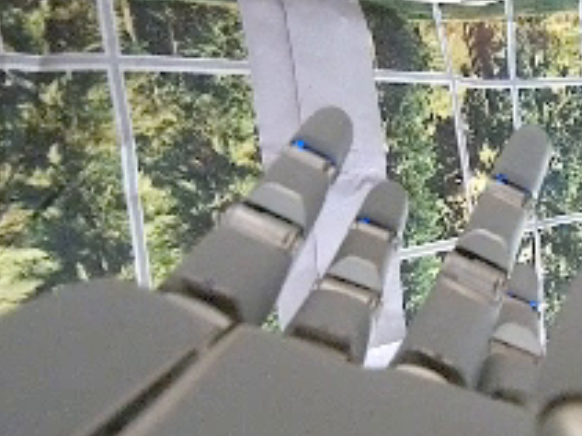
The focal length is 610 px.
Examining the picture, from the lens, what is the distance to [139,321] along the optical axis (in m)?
0.081

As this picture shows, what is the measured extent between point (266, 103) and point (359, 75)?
12.3 cm

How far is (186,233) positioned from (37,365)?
55.8 cm

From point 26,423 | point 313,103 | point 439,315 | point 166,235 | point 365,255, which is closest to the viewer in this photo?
point 26,423

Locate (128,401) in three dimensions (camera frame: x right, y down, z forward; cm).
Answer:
(-1.5, 1.7, 7.1)

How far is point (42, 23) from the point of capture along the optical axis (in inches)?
23.33

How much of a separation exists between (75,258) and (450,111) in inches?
17.43

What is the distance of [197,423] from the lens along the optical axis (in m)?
0.067

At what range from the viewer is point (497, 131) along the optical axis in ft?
2.703

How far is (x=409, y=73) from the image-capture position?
0.761 meters

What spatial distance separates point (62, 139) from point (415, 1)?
413mm

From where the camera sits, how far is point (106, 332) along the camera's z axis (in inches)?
3.12

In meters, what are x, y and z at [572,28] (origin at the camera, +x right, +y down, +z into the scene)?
(0.422, -0.273, 0.868)

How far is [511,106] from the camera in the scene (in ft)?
2.757

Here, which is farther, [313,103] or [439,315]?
[313,103]

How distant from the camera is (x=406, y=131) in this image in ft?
2.459

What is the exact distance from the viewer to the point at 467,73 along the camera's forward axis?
80.8cm

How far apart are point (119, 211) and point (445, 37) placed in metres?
0.436

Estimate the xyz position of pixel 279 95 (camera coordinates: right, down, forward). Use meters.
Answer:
(-0.004, -0.116, 0.674)

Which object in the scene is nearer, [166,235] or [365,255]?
[365,255]

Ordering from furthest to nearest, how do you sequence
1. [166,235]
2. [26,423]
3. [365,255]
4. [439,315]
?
[166,235]
[365,255]
[439,315]
[26,423]

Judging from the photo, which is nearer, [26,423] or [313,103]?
[26,423]
